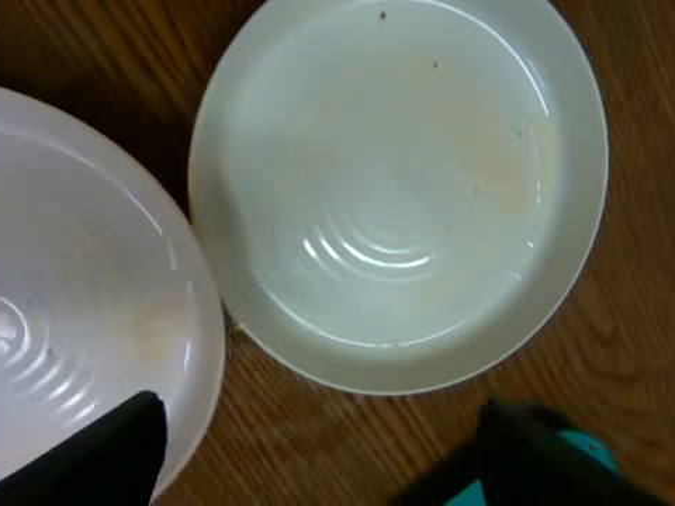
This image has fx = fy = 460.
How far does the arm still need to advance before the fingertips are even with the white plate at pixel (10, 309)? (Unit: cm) 8.2
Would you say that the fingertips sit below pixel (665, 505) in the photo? no
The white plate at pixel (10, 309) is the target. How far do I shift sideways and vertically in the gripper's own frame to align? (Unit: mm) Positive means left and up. 124, -28
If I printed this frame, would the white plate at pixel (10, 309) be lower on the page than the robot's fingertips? no
